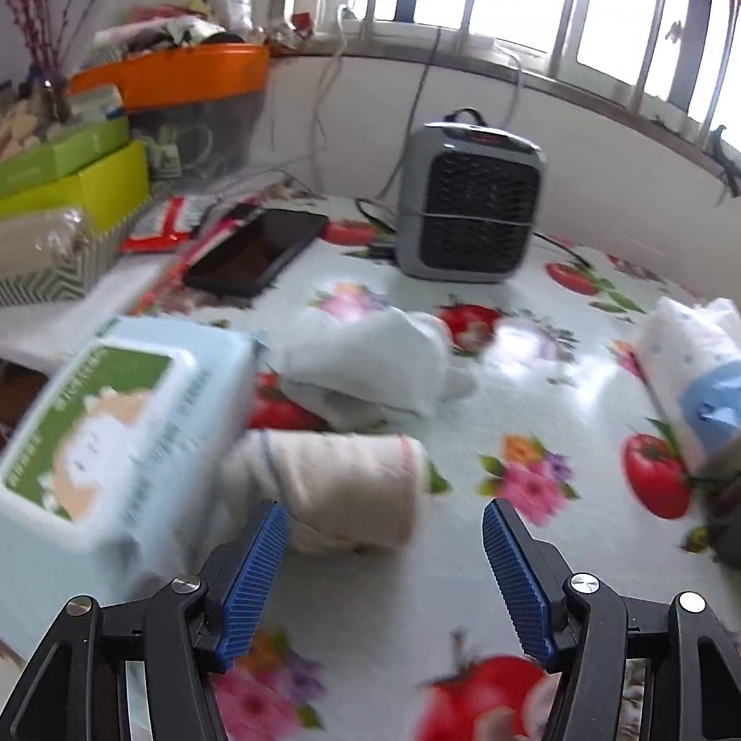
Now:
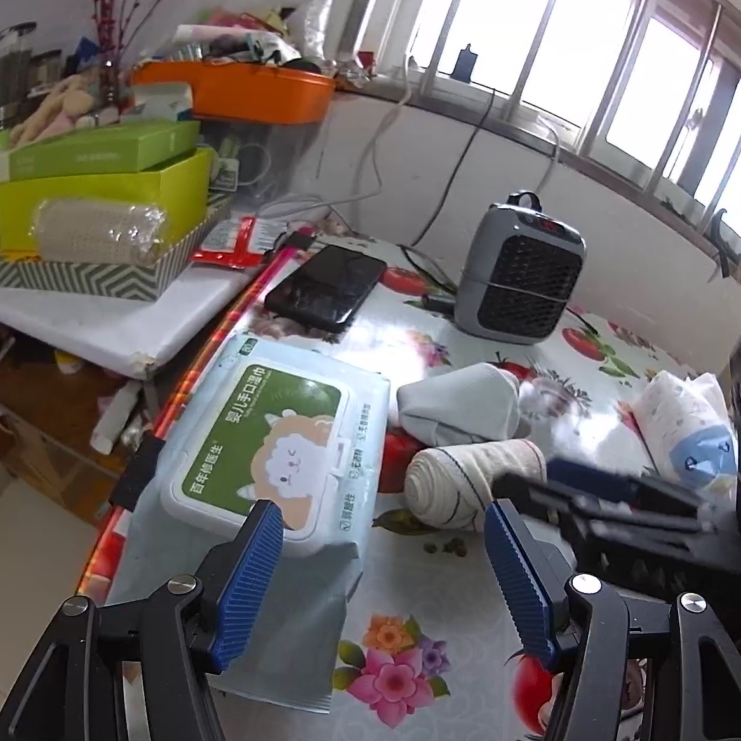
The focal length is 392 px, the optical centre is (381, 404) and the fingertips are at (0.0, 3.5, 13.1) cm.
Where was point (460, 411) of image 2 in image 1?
[350, 372]
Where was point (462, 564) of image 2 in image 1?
[378, 568]
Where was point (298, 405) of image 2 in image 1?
[122, 383]
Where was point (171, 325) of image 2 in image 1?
[94, 318]
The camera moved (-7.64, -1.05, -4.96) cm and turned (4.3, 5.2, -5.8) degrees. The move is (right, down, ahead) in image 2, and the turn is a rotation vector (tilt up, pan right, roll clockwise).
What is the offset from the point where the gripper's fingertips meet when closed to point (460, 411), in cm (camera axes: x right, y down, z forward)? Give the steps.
In image 1: (350, 372)
Lens distortion: small
Without the rotation = (350, 372) rotated by (-4.3, -5.2, 5.8) degrees = (316, 396)
Parallax in x = 316 − 460 = -144 px
Pixels from centre = 316 − 381 = -65 px
Depth = (focal length × move right − pixels from centre × move ahead) / parallax = (392 × (-7.64) − (-65) × (-4.96)) / (-144) = (-2994.88 − 322.4) / (-144) = -3317.28 / (-144) = 23.0 cm
Right of the camera = (x − centre x) × depth / focal length = (460 − 381) × 23.0 / 392 = 4.6 cm
Down from the camera = (y − centre y) × depth / focal length = (411 − 404) × 23.0 / 392 = 0.4 cm
Offset = (right, down, depth) − fingertips = (4.6, 0.4, 23.0) − (0.0, 3.5, 13.1) = (4.6, -3.1, 9.9) cm
Between the fingers? no
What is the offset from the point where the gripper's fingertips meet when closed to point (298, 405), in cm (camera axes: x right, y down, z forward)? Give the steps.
In image 1: (122, 383)
Lens distortion: too large to triangulate
Depth ≈ 17.1 cm
Right of the camera = (x − centre x) × depth / focal length = (298 − 381) × 17.1 / 392 = -3.6 cm
Down from the camera = (y − centre y) × depth / focal length = (405 − 404) × 17.1 / 392 = 0.0 cm
Offset = (right, down, depth) − fingertips = (-3.6, 0.0, 17.1) − (0.0, 3.5, 13.1) = (-3.6, -3.5, 4.0) cm
Between the fingers? no
